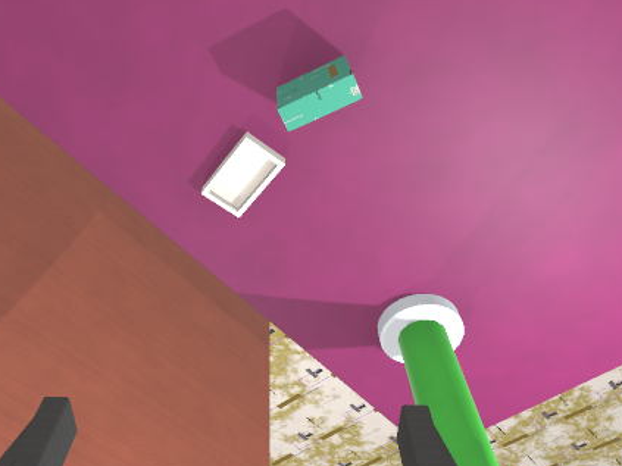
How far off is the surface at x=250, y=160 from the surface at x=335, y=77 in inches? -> 4.6 inches
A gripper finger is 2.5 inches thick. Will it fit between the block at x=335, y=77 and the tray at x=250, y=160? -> no
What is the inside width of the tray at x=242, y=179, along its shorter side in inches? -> 1.3 inches
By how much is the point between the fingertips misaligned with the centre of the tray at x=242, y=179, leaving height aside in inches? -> 4.9 inches
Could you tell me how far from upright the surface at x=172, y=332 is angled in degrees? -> 0°
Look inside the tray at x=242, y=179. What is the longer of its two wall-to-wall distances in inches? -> 2.4 inches
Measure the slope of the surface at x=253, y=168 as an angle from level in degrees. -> 0°
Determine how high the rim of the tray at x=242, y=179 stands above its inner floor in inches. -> 0.3 inches
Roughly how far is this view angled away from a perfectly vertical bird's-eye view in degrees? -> 34°
